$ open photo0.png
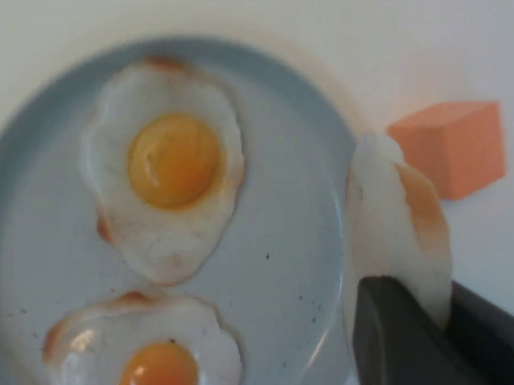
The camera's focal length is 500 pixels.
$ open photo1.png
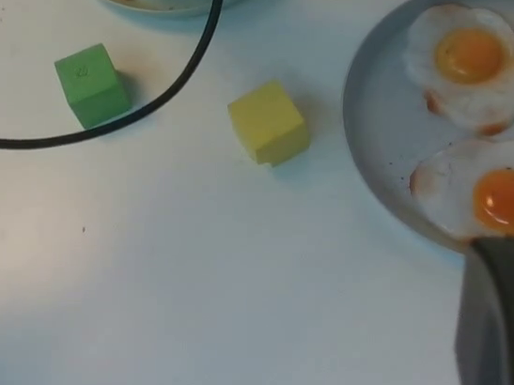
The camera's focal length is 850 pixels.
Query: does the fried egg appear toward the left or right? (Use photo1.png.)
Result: Right
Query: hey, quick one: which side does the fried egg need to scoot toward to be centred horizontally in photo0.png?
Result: Right
